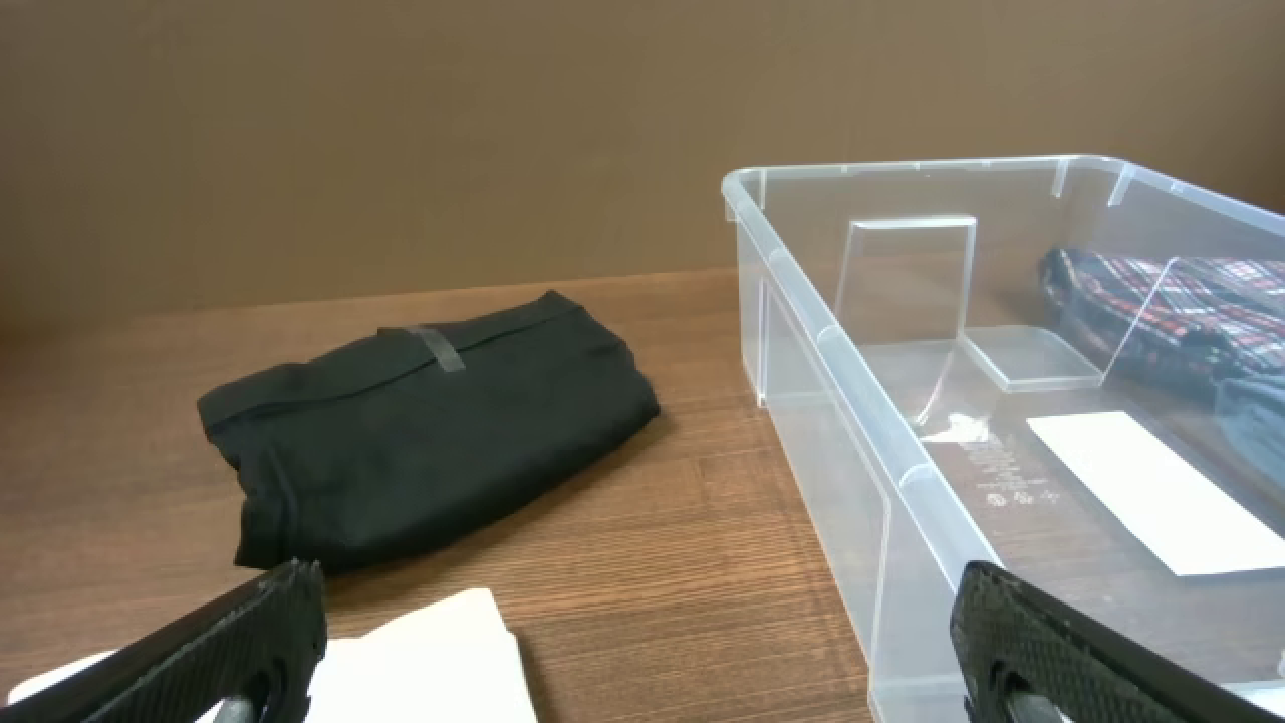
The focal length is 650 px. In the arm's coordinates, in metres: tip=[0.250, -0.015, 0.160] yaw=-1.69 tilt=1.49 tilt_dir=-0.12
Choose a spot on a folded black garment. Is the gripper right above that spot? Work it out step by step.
Folded black garment: pixel (420, 426)
Going straight down, the gripper lands: below the picture
Gap right in the picture ≈ -0.127 m
Gap up in the picture ≈ 0.227 m
Picture right, in the arm's axes = (cos(yaw), sin(yaw)) = (cos(-1.69), sin(-1.69)) = (-0.119, -0.993)
Picture up, in the arm's axes = (-sin(yaw), cos(yaw)) = (0.993, -0.119)
Move = gap right · picture right + gap up · picture up = -0.127 · (-0.119, -0.993) + 0.227 · (0.993, -0.119) = (0.241, 0.099) m
Goal = tip + move = (0.250, -0.015) + (0.241, 0.099) = (0.491, 0.084) m
Length of the move = √(0.241² + 0.099²) = 0.261 m
Lined up (within 0.02 m)? 0.261 ≥ 0.02, so no
